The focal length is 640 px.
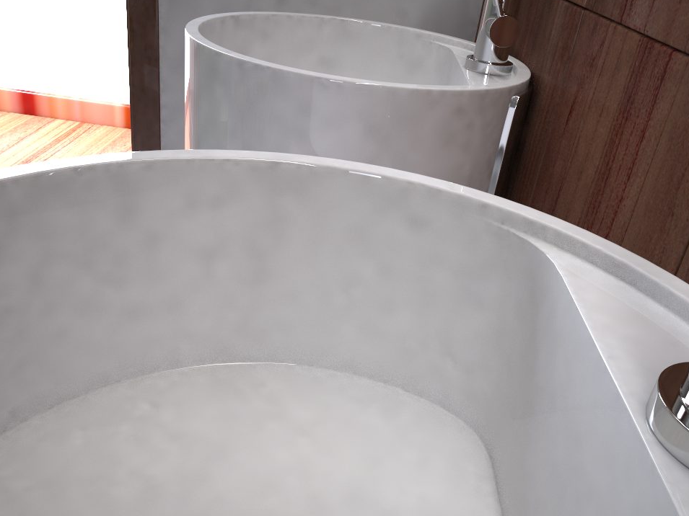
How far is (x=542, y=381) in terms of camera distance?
331 millimetres

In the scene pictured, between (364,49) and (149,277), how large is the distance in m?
0.67

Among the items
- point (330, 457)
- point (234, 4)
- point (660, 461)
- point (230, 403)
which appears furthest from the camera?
point (234, 4)

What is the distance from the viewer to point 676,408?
219 mm

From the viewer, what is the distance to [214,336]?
0.44 meters

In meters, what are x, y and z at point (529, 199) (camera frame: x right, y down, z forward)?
(0.20, -0.06, 0.70)

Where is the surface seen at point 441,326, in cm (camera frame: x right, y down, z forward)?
(6, 4, 42)

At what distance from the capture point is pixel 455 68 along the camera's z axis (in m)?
0.83

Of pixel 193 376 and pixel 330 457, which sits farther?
pixel 193 376

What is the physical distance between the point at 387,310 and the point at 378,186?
0.29 feet

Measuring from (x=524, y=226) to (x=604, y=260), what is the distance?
49 mm

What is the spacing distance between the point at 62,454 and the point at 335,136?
0.38 meters

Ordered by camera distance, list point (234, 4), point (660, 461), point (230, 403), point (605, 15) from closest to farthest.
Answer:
point (660, 461) → point (230, 403) → point (605, 15) → point (234, 4)

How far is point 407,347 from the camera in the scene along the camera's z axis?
44cm

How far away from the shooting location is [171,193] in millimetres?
381

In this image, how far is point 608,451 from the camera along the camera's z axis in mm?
247

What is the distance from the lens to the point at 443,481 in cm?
38

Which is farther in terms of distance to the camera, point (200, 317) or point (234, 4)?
point (234, 4)

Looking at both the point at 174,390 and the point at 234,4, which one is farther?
the point at 234,4

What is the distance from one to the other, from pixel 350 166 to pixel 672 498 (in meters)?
0.26

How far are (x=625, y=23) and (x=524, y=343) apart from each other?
29 cm

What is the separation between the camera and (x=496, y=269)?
0.38 meters

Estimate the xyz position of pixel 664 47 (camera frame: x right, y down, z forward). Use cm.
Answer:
(21, -14, 42)
